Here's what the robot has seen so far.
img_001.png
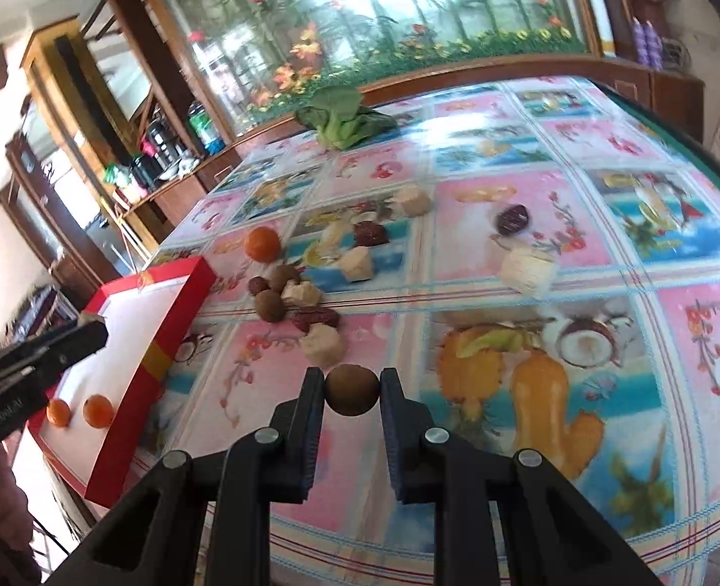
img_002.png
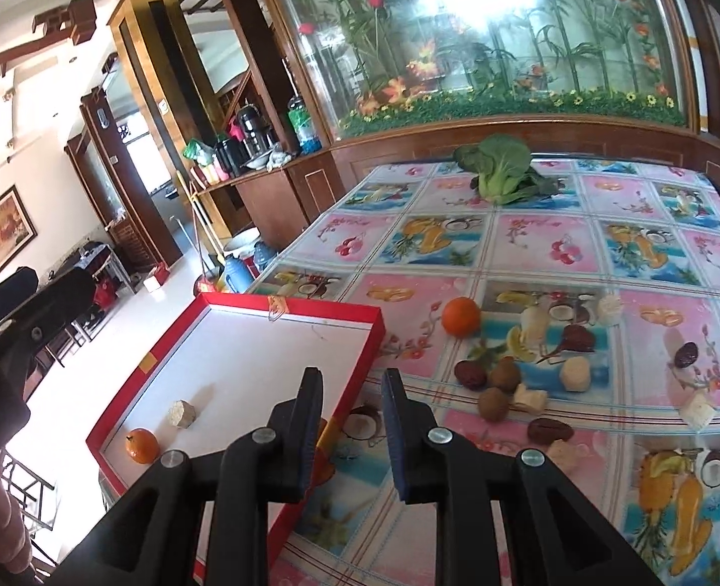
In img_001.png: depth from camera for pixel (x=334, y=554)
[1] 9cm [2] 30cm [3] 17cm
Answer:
1
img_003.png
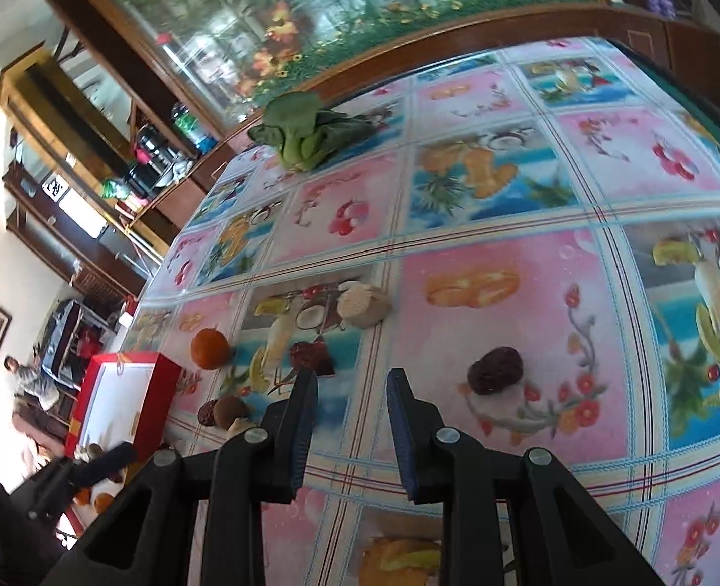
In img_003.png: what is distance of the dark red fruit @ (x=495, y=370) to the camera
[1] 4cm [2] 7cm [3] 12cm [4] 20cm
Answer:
3
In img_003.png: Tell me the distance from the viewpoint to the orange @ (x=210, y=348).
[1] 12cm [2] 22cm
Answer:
2
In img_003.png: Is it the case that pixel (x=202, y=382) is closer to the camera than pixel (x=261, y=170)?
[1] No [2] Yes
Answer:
2
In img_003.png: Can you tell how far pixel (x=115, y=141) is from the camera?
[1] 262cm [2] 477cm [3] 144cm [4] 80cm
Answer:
3
